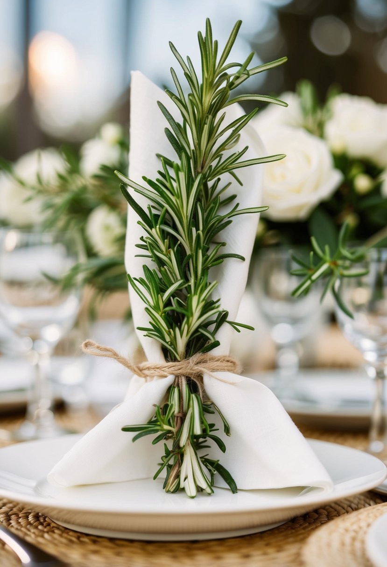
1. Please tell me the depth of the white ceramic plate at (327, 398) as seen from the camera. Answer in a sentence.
That's 86.7 centimeters.
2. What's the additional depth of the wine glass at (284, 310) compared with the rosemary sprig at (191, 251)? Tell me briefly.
About 39.3 centimeters.
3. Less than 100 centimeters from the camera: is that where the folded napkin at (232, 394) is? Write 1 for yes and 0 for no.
1
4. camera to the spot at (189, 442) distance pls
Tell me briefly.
54.2 centimeters.
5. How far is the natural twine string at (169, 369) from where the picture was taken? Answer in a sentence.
I'd say 55.0 centimeters.
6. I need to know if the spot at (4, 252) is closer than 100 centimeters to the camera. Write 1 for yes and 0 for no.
1
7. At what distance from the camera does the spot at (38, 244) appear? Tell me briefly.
Roughly 80.9 centimeters from the viewpoint.
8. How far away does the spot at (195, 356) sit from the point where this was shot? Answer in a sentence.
It's 55.2 centimeters away.
